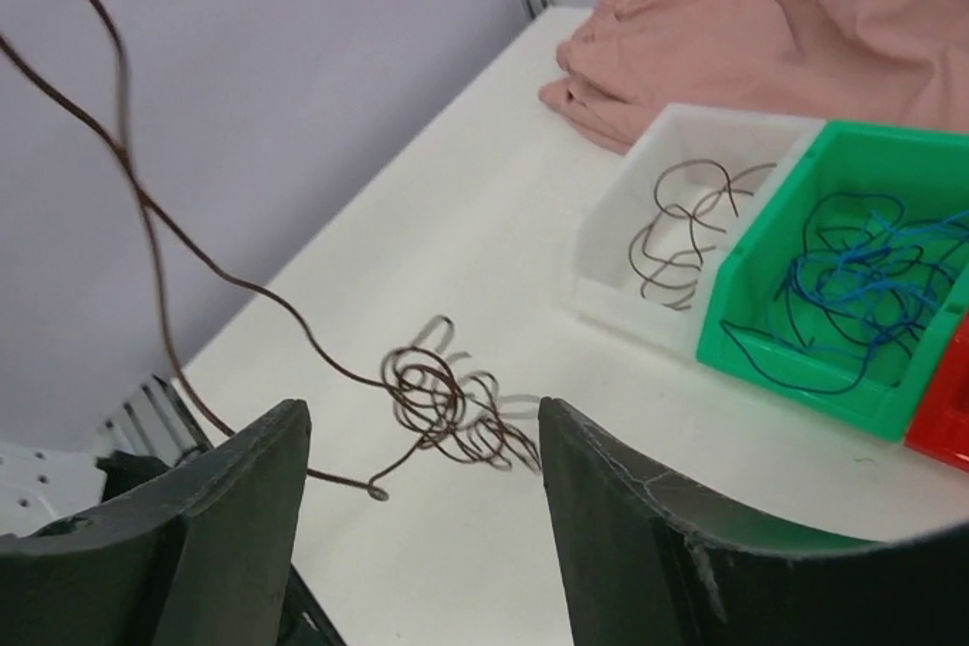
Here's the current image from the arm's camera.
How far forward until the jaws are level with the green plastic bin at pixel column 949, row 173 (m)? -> 0.234
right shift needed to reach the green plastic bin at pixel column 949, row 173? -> Yes.
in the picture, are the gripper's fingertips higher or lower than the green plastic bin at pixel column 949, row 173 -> Lower.
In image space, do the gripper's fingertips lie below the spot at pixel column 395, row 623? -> No.
